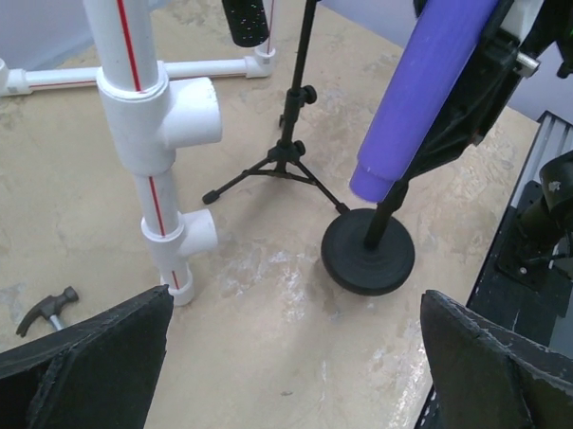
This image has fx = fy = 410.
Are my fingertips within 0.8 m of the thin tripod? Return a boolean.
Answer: true
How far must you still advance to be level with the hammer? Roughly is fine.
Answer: 0.14 m
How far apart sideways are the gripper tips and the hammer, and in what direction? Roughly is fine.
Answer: left by 0.28 m
